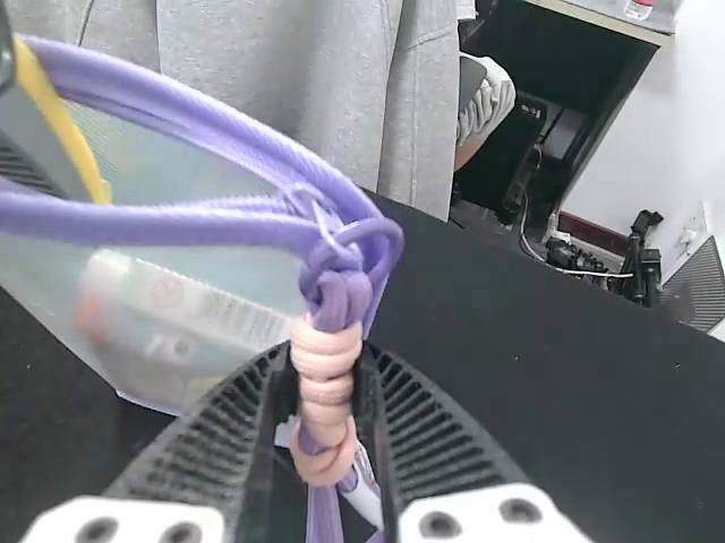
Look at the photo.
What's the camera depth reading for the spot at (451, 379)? 0.318 m
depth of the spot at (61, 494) 0.240 m
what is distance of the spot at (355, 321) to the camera 0.120 m
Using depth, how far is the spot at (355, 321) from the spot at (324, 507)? 0.053 m
